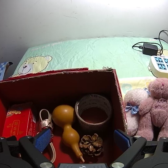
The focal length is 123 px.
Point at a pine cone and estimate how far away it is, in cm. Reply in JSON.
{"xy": [90, 144], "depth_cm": 23.8}
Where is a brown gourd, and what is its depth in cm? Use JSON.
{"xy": [67, 123], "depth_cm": 26.9}
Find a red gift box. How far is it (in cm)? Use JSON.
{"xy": [19, 123], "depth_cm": 27.3}
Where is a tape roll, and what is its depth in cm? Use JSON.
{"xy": [93, 112], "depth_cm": 32.1}
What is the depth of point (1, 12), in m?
0.38
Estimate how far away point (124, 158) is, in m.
0.06
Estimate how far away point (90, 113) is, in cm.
32.0
